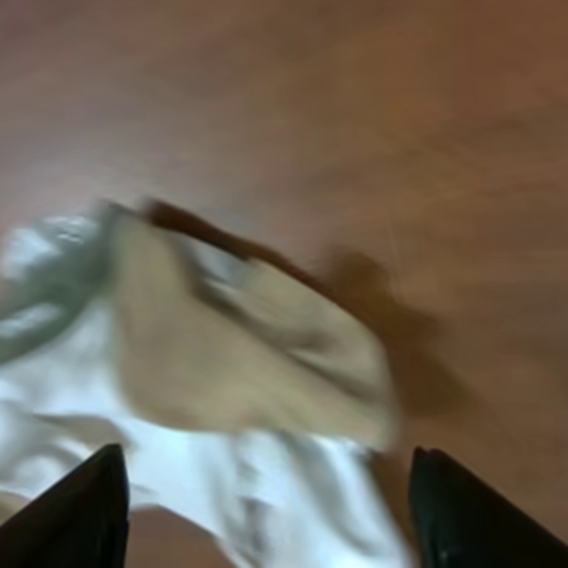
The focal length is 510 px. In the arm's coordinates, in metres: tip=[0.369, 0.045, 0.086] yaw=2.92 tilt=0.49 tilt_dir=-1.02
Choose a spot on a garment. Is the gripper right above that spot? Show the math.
Garment: at (273, 488)
Where the gripper would land: (373, 361)
Error right in the picture ≈ -0.034 m
Error up in the picture ≈ -0.049 m
Picture right, in the arm's axes = (cos(yaw), sin(yaw)) = (cos(2.92), sin(2.92)) = (-0.976, 0.220)
Picture up, in the arm's axes = (-sin(yaw), cos(yaw)) = (-0.220, -0.976)
Move = error right * picture right + error up * picture up = -0.034 * (-0.976, 0.220) + (-0.049) * (-0.220, -0.976) = (0.044, 0.040) m
Target = tip + move = (0.369, 0.045) + (0.044, 0.040) = (0.413, 0.085) m
Distance to move = sqrt(0.044^2 + 0.040^2) = 0.059 m
Lined up (within 0.02 m)? 0.059 >= 0.02, so no
